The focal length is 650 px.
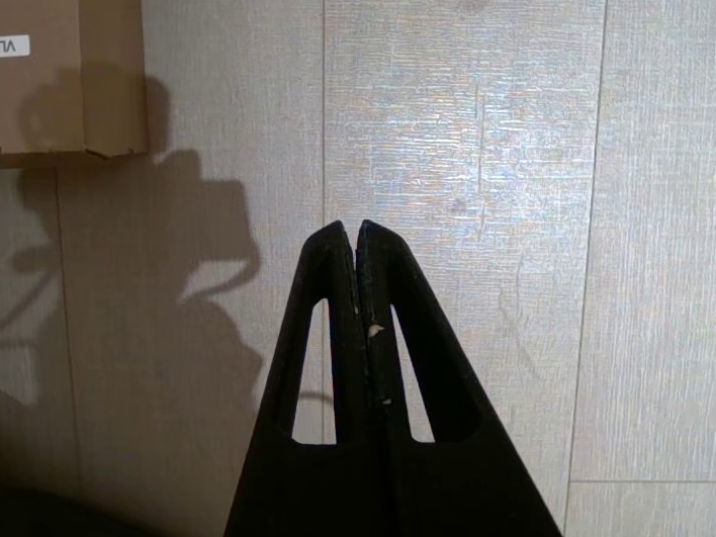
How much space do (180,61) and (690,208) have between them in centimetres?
38.0

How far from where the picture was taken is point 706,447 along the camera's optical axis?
52.6 cm

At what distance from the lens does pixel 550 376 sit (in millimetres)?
509

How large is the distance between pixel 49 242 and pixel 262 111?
0.188m

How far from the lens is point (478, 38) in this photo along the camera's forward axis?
46.3 centimetres

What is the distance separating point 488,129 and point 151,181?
0.810 feet

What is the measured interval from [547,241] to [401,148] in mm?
126

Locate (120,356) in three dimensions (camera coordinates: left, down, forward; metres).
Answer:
(0.184, 0.068, 0.491)

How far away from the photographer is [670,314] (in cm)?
50.4

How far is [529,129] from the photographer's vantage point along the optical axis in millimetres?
475

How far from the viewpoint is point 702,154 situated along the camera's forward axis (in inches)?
19.01

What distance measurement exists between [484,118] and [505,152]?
2.8 centimetres

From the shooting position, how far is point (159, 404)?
0.499 meters

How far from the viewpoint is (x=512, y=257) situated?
0.491 meters

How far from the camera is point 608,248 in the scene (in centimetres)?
49.3

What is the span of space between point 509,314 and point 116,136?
304 millimetres

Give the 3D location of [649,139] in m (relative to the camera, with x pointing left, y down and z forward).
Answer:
(-0.204, -0.091, 0.480)

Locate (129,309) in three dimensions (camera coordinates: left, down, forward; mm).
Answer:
(174, 32, 485)
